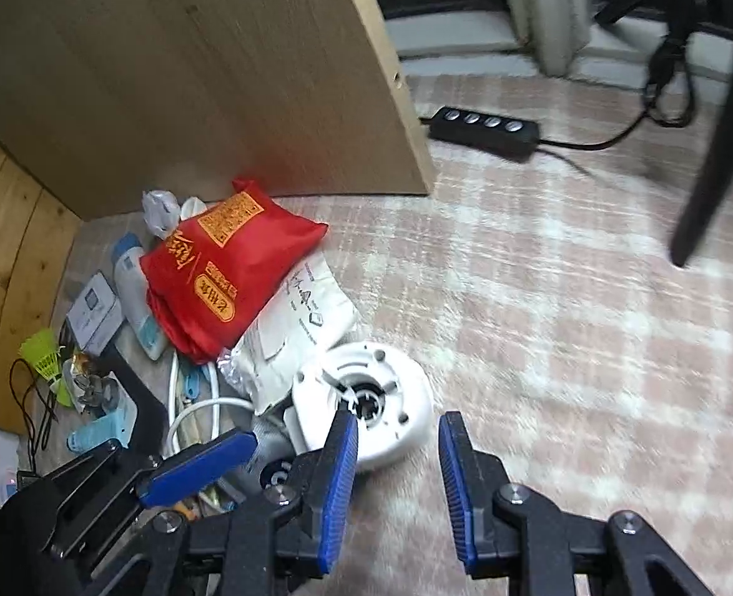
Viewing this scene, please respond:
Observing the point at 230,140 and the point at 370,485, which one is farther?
the point at 230,140

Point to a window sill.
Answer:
(458,39)

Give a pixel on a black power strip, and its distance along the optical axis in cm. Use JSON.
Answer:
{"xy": [483, 125], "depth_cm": 20.7}

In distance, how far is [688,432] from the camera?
12.6 centimetres

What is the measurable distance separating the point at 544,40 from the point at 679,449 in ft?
0.85

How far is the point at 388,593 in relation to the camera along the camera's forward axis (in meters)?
0.16

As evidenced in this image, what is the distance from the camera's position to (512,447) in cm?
16.3

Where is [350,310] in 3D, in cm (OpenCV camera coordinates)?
(-0.9, 0.7, 21.0)

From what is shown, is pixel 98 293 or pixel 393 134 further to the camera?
pixel 98 293

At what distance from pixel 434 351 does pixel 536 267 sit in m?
0.07

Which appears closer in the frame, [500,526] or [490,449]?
[500,526]

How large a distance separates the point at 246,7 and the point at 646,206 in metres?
0.23

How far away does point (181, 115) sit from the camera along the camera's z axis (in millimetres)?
213

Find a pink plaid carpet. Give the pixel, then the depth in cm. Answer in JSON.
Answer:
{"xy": [614, 312], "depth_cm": 16.0}

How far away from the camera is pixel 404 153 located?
0.20 meters

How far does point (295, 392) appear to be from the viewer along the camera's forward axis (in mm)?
167

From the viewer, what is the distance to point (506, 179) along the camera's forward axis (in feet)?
0.67

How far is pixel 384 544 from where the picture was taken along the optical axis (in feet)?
0.57

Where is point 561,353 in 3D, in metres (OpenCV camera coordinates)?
(0.093, 0.026, 0.166)

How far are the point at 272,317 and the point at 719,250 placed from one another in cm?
25.5
